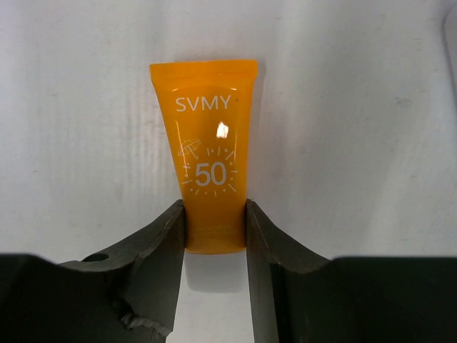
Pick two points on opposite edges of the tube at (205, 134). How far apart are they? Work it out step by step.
True size ≈ 8.7 cm
Edge pixels: (203, 62), (210, 253)
Size in the image = sqrt((210 - 203)^2 + (253 - 62)^2) = 191 px
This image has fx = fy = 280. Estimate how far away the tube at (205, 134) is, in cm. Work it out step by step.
Distance from the camera = focal length * true size / size in the image = 280 * 8.7 / 191 = 12.8 cm
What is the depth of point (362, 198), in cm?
14.9
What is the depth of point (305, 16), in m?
0.12
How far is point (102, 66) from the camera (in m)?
0.13
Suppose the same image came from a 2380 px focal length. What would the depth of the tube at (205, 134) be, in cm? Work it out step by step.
Distance from the camera = focal length * true size / size in the image = 2380 * 8.7 / 191 = 108.4 cm
